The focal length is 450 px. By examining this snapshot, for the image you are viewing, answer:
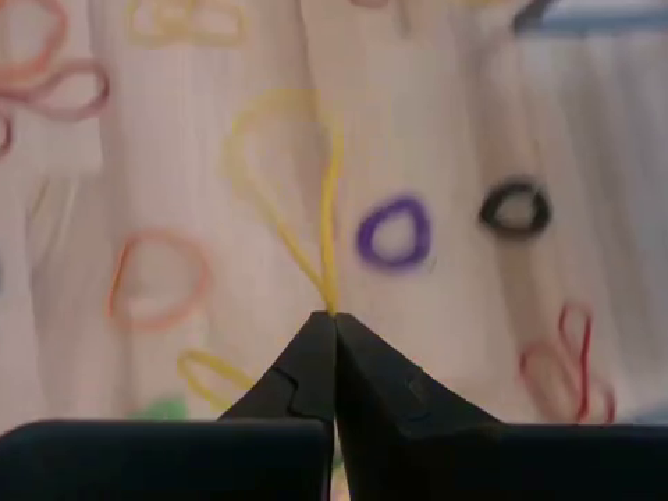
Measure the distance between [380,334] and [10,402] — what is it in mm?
219

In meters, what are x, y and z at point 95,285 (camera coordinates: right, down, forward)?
(-0.139, 0.021, 0.251)

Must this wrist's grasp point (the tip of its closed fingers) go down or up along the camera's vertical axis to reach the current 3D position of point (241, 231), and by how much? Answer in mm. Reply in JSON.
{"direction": "up", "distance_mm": 31}

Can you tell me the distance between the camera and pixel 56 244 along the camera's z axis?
0.813 feet

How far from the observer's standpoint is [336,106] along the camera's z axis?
1.008ft

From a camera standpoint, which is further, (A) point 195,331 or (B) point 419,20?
(B) point 419,20

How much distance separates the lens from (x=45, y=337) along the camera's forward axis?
0.787ft

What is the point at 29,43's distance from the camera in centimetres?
25.8

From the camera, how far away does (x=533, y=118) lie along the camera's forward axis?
0.35 metres

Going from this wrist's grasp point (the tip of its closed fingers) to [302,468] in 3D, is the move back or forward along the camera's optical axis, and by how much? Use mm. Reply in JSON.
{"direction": "back", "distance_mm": 76}

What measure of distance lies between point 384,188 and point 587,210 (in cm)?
16.1

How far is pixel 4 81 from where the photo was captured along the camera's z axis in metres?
0.25

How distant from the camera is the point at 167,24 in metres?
0.28

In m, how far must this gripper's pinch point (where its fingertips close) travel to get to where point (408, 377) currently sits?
0.04

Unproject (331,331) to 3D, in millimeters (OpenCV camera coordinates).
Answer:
(-1, 17, 92)

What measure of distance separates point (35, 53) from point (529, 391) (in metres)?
0.39

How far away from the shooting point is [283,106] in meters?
0.30

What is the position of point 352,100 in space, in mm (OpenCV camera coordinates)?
(12, -103, 311)

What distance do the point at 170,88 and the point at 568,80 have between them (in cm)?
29.9

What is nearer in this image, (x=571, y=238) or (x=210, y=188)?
(x=210, y=188)

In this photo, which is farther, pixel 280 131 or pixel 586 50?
pixel 586 50

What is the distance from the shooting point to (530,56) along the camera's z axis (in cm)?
35.7

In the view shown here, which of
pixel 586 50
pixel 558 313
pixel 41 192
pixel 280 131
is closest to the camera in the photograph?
pixel 41 192

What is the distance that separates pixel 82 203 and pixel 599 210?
0.36 m

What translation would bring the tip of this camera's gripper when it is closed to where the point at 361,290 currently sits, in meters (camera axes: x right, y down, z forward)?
(0.016, 0.006, 0.185)

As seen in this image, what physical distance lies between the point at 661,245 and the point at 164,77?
0.38 meters

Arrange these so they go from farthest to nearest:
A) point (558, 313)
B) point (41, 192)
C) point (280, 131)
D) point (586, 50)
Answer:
point (586, 50) → point (558, 313) → point (280, 131) → point (41, 192)
